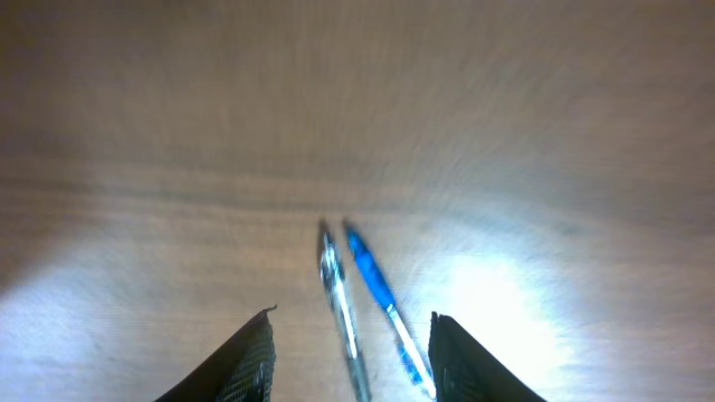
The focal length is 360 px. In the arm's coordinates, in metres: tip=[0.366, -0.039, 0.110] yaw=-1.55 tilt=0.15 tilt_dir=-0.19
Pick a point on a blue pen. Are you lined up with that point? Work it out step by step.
Blue pen: pixel (418, 369)
Spot straight below the gripper: (348, 200)
Error right in the picture ~ 0.048 m
Error up in the picture ~ -0.121 m
Picture right, in the arm's axes = (cos(yaw), sin(yaw)) = (cos(-1.55), sin(-1.55)) = (0.021, -1.000)
Picture up, in the arm's axes = (-sin(yaw), cos(yaw)) = (1.000, 0.021)
Move = error right * picture right + error up * picture up = 0.048 * (0.021, -1.000) + (-0.121) * (1.000, 0.021) = (-0.120, -0.051) m
Target = tip + move = (0.366, -0.039) + (-0.120, -0.051) = (0.246, -0.090) m
Length of the move = sqrt((-0.120)**2 + (-0.051)**2) = 0.130 m
Lined up (within 0.02 m)? 0.130 >= 0.02, so no
